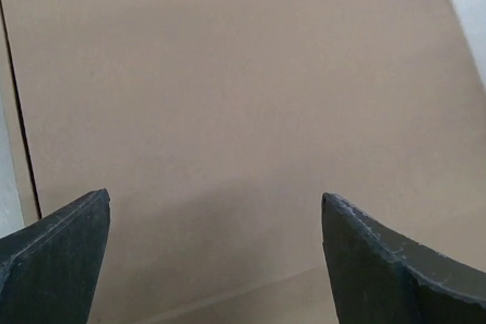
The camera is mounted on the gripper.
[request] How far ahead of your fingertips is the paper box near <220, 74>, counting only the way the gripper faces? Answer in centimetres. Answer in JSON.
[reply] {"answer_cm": 7.6}
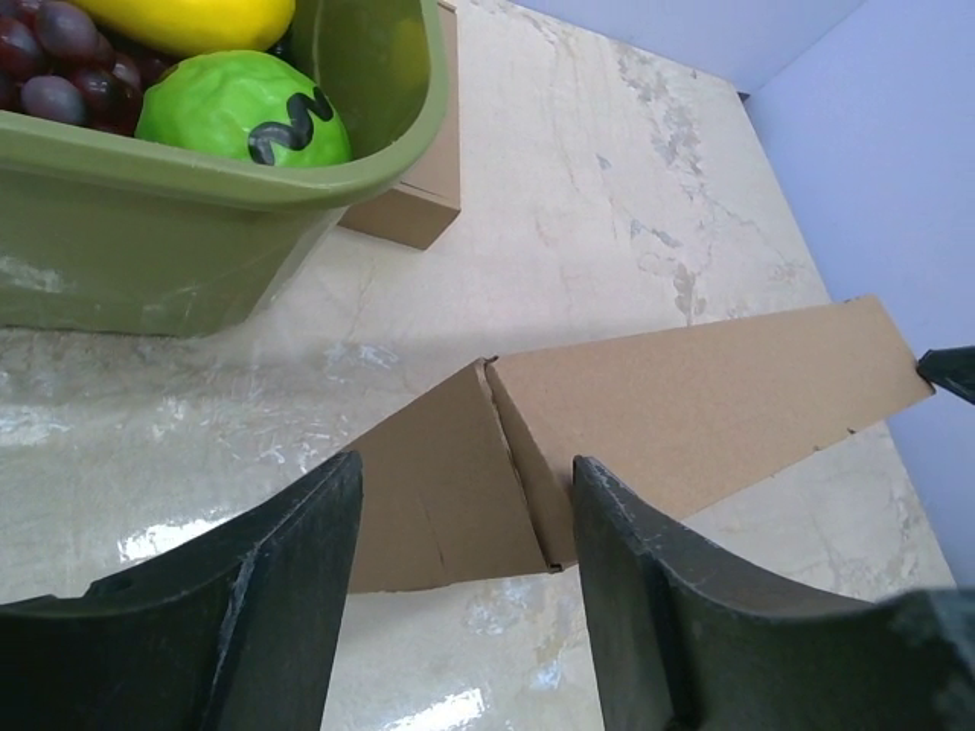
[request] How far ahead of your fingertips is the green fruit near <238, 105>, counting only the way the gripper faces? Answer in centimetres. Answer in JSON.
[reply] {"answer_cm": 12.9}
